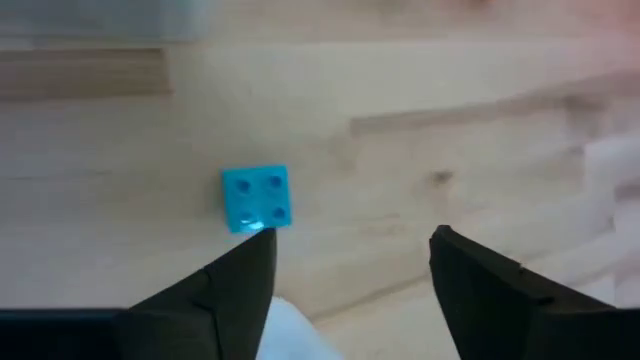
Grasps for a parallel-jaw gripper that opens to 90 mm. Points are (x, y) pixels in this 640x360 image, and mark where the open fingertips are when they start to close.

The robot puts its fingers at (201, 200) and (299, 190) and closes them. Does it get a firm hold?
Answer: Yes

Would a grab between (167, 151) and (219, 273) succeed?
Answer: No

